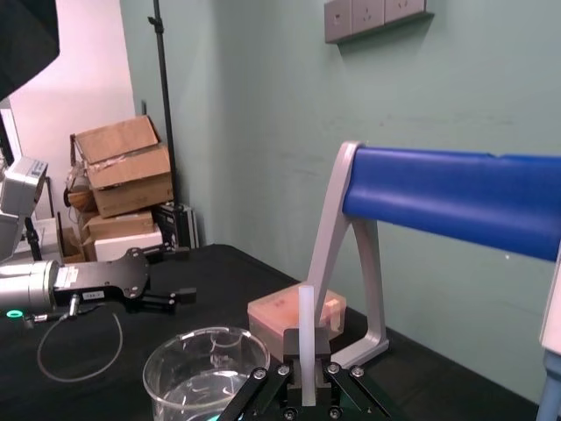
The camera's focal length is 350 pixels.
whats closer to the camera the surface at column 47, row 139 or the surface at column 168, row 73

The surface at column 168, row 73 is closer to the camera.

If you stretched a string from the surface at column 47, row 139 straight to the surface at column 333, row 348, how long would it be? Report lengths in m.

I get 2.43 meters.

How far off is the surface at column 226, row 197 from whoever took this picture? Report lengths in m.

Estimated at 1.49 meters.

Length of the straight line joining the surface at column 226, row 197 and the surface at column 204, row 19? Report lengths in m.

approx 0.72 meters

